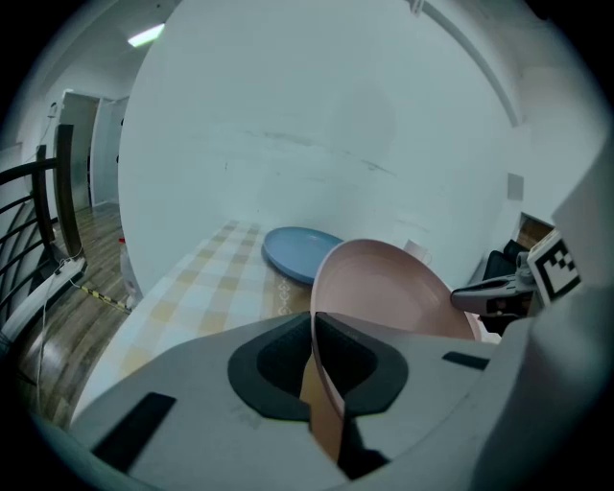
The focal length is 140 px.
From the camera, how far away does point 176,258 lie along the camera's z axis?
44.8 cm

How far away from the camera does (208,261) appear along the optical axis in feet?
0.772

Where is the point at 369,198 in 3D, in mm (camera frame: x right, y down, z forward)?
(205, -156, 464)

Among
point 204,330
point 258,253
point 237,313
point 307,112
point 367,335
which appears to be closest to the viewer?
point 367,335

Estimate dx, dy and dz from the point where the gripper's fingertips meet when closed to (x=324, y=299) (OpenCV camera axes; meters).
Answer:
(0.007, 0.004, 0.030)

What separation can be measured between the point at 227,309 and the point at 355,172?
479mm

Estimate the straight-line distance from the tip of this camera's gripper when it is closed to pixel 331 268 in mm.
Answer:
58

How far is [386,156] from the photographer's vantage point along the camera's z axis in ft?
1.348

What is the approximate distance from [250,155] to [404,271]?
0.466 meters

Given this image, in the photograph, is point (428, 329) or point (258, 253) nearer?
point (428, 329)

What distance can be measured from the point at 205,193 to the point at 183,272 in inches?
12.10

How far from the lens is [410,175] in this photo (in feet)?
1.457

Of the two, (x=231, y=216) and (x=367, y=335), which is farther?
(x=231, y=216)

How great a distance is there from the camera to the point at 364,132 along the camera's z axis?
1.222 feet

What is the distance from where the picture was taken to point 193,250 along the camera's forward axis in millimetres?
247

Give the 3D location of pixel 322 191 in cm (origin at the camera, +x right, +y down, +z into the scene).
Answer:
(4.0, -16.3, 43.6)

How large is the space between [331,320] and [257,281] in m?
0.171

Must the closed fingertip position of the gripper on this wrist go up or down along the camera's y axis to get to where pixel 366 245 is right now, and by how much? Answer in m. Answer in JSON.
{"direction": "up", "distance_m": 0.049}

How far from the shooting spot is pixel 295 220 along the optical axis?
461 mm

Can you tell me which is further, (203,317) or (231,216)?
(231,216)

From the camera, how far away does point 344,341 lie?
74 mm

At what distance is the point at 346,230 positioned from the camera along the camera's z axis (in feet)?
1.644

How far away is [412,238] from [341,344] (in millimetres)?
651

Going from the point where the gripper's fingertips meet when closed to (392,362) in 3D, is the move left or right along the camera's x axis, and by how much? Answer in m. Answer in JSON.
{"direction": "right", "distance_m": 0.027}

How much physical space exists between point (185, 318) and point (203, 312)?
24mm

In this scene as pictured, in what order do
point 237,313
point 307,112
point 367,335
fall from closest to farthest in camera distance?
point 367,335
point 237,313
point 307,112

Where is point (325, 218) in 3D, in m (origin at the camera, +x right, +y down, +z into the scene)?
(0.052, -0.083, 0.473)
